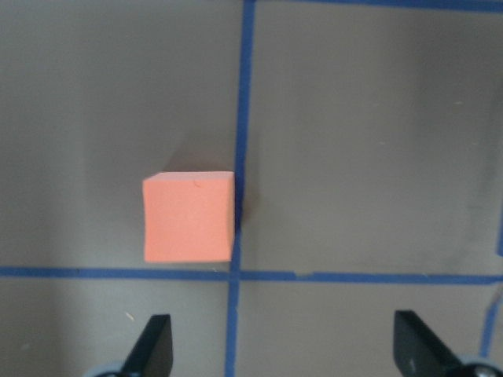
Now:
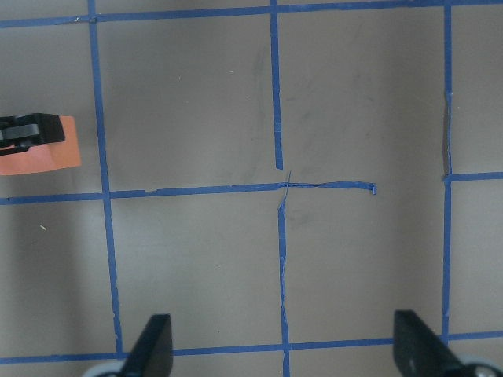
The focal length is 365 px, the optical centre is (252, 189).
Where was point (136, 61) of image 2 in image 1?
[309, 69]
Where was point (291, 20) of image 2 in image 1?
out of view
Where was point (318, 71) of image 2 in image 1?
out of view
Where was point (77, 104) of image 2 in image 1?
[205, 129]
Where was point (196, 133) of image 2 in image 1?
[386, 191]
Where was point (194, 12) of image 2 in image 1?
[414, 0]
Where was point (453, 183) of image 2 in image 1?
out of view
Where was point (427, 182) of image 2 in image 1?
out of view
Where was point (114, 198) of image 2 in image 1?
[244, 280]
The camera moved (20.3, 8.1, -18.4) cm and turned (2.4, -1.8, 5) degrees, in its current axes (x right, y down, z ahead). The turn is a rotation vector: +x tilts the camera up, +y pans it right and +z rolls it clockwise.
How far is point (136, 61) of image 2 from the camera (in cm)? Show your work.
Match in image 1: (309, 69)
Lens distortion: small
Without the rotation = (309, 69) rotated by (-2.4, 1.8, -5) degrees = (310, 80)
Disparity in x = 310 - 136 = 174 px
Pixels from centre = 310 - 252 = 58 px
Depth = (focal length * move right - pixels from centre * move ahead) / disparity = (365 * 20.3 - 58 * (-18.4)) / 174 = (7409.5 - (-1067.2)) / 174 = 8476.7 / 174 = 48.7 cm
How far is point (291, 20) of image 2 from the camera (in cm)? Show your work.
Match in image 1: out of view, so can't triangulate
Estimated depth ≈ 48.1 cm
